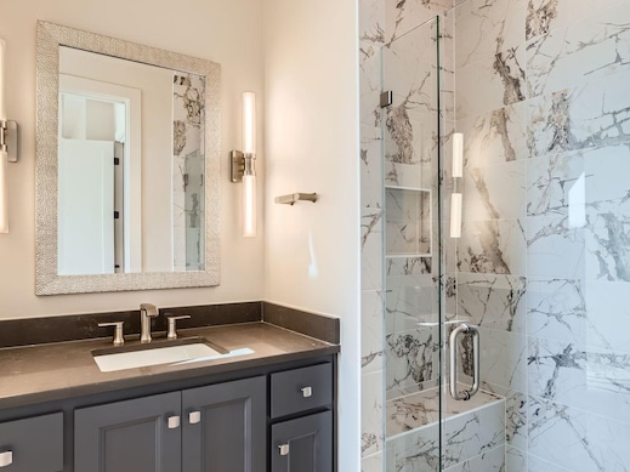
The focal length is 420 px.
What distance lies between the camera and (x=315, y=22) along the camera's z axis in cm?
186

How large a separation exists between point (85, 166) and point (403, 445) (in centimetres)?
175

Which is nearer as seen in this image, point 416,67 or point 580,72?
point 416,67

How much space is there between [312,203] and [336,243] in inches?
9.6

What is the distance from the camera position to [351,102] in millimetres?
1678

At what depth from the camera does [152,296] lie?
191 centimetres

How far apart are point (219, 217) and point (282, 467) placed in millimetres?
1147

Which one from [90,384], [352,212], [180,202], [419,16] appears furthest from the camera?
[419,16]

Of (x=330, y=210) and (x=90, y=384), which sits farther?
(x=330, y=210)

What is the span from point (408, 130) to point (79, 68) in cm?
140

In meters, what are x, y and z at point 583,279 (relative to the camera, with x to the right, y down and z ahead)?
(1.27, 0.21, 2.07)

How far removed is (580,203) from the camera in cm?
208

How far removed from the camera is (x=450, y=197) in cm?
181

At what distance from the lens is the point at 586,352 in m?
2.06

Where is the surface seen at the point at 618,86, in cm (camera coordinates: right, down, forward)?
(134, -66, 196)

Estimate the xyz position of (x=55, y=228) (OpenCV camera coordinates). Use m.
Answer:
(-1.06, -0.03, 1.67)

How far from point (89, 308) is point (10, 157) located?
673 millimetres

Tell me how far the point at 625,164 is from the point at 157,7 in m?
2.23

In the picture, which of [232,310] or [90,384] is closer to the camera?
[90,384]

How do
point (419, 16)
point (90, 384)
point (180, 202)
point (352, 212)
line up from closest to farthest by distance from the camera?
point (90, 384), point (352, 212), point (180, 202), point (419, 16)

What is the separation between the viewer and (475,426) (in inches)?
82.7

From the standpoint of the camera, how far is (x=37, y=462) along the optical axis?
44.5 inches

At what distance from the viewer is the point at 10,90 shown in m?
1.60
